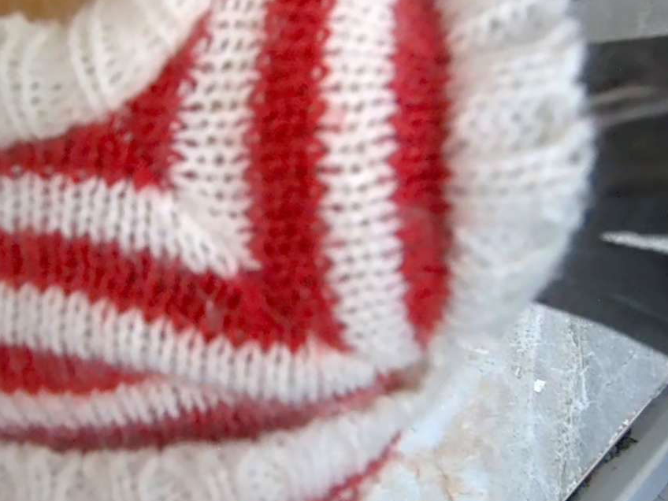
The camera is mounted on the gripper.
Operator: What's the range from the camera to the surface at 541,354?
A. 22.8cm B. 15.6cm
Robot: A. 22.8cm
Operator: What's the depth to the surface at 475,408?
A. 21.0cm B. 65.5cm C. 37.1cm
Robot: A. 21.0cm
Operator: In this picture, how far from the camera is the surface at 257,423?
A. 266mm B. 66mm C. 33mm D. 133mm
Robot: B. 66mm
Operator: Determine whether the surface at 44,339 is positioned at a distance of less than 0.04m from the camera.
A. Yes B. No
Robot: B. No
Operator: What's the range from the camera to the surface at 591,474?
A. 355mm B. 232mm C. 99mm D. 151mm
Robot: B. 232mm
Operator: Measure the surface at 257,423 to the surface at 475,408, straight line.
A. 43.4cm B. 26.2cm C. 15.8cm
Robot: C. 15.8cm
